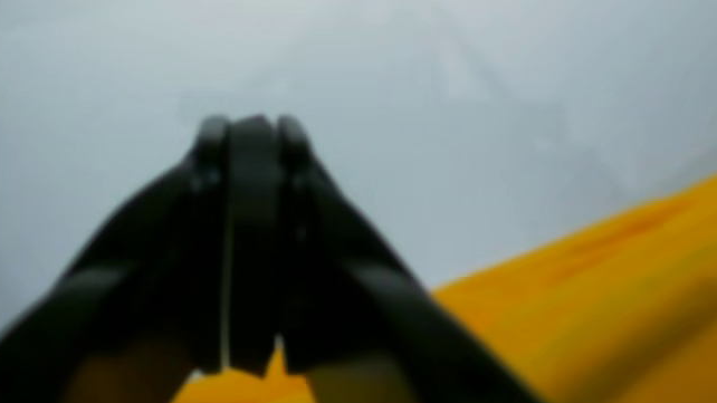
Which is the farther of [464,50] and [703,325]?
[464,50]

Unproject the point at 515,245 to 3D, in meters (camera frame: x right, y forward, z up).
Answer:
(0.059, 0.253, -0.017)

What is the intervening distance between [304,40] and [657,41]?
0.169m

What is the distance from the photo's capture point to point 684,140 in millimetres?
284

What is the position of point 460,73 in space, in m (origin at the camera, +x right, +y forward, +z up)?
(0.047, 0.305, 0.062)

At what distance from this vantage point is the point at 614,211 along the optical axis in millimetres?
263

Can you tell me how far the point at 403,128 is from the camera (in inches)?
11.15

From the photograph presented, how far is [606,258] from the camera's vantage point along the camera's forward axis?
0.814 feet

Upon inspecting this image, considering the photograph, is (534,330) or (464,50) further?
(464,50)

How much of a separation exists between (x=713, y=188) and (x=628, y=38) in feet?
0.305

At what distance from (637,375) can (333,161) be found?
13.7 centimetres

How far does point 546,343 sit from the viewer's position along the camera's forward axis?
22.8 centimetres

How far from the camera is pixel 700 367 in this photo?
0.734ft

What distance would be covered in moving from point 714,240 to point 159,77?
24.9 centimetres

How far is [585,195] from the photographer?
0.267 meters

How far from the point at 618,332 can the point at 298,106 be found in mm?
159

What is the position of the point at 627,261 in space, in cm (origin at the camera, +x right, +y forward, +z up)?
(9.7, 24.7, -2.2)

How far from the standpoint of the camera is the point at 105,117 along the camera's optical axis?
0.286 m

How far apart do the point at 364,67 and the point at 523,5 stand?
93 millimetres

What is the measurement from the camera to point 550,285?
242mm
